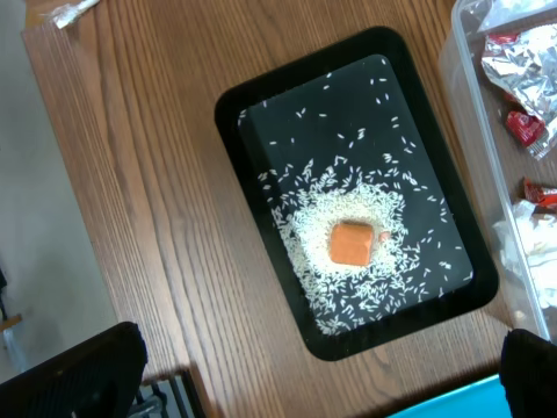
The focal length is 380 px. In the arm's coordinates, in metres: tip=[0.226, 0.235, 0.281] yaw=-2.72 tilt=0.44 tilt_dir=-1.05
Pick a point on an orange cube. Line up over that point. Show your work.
Orange cube: at (352, 237)
Spot straight below the gripper: (334, 241)
Gap right in the picture ~ 0.016 m
Gap up in the picture ~ 0.004 m
Picture right, in the arm's axes = (cos(yaw), sin(yaw)) = (cos(-2.72), sin(-2.72)) = (-0.912, -0.409)
Picture up, in the arm's axes = (-sin(yaw), cos(yaw)) = (0.409, -0.912)
Move = gap right * picture right + gap up * picture up = 0.016 * (-0.912, -0.409) + 0.004 * (0.409, -0.912) = (-0.013, -0.010) m
Target = tip + move = (0.226, 0.235) + (-0.013, -0.010) = (0.213, 0.225) m
Distance to move = sqrt((-0.013)**2 + (-0.010)**2) = 0.016 m
Lined up before moving (within 0.02 m)? 0.016 < 0.02, so yes
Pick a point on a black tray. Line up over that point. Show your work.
Black tray: at (377, 41)
Spot straight below the gripper: (334, 241)
Gap right in the picture ~ 0.040 m
Gap up in the picture ~ 0.194 m
Picture right, in the arm's axes = (cos(yaw), sin(yaw)) = (cos(-2.72), sin(-2.72)) = (-0.912, -0.409)
Picture up, in the arm's axes = (-sin(yaw), cos(yaw)) = (0.409, -0.912)
Move = gap right * picture right + gap up * picture up = 0.040 * (-0.912, -0.409) + 0.194 * (0.409, -0.912) = (0.043, -0.193) m
Target = tip + move = (0.226, 0.235) + (0.043, -0.193) = (0.269, 0.042) m
Distance to move = sqrt(0.043**2 + (-0.193)**2) = 0.198 m
Lined up before moving (within 0.02 m)? 0.198 >= 0.02, so no
